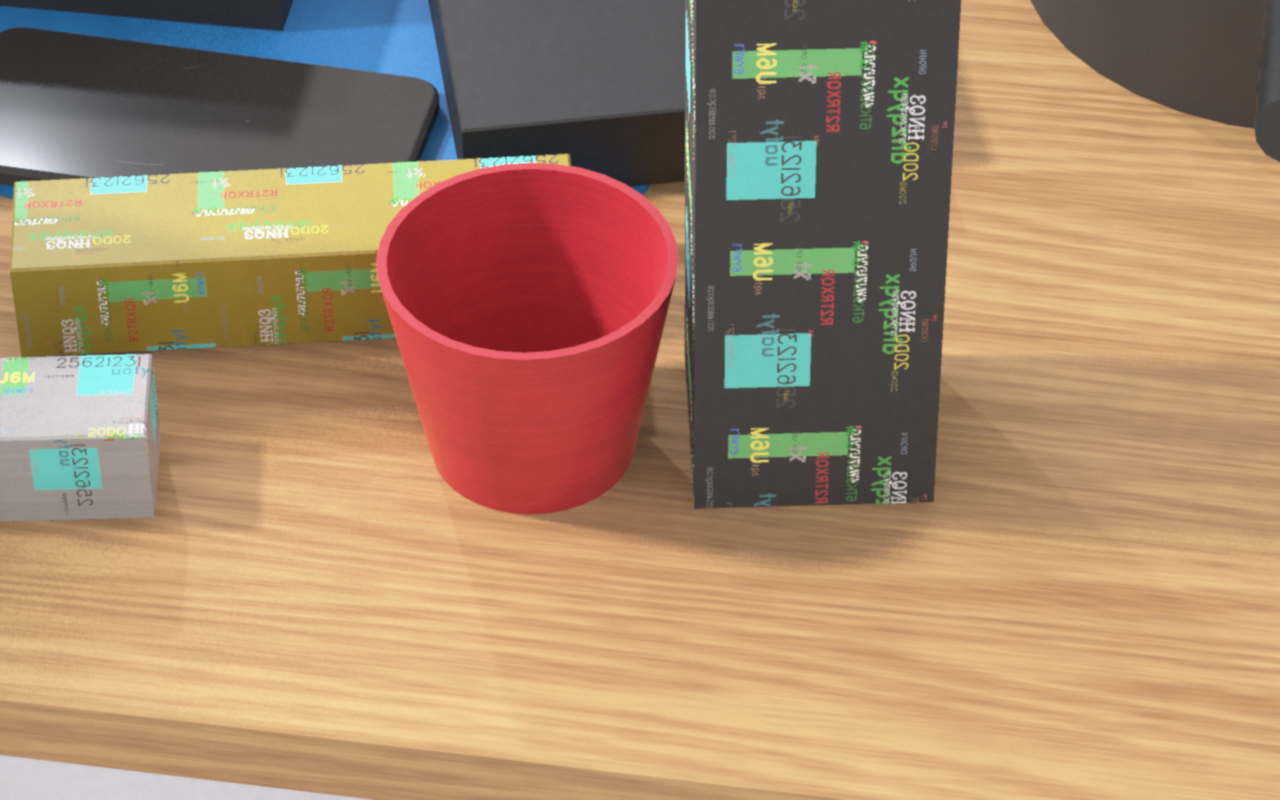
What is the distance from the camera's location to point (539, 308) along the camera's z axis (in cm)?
136.7

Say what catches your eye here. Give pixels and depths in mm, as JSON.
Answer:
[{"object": "box", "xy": [211, 256], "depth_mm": 1369}]

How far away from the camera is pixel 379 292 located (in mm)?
1382

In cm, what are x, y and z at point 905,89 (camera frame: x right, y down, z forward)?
(7.5, -8.8, 123.0)

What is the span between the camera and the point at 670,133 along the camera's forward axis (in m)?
1.438

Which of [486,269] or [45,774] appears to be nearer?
[486,269]

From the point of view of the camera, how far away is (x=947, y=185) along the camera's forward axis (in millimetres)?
1254

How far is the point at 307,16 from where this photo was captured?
1521 millimetres

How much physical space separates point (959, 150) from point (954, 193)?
2.3 cm

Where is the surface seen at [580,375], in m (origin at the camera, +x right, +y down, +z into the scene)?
(-0.018, -0.007, 1.288)

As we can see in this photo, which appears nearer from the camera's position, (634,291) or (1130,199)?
(634,291)

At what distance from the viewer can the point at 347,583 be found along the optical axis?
51.83 inches

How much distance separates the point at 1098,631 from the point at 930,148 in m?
0.161

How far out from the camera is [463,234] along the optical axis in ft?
4.418

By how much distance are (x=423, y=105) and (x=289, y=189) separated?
9.3cm

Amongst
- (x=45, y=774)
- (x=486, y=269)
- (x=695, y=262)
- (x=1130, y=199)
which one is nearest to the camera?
(x=695, y=262)

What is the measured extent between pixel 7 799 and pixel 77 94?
0.912 metres

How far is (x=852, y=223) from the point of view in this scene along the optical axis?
49.72 inches
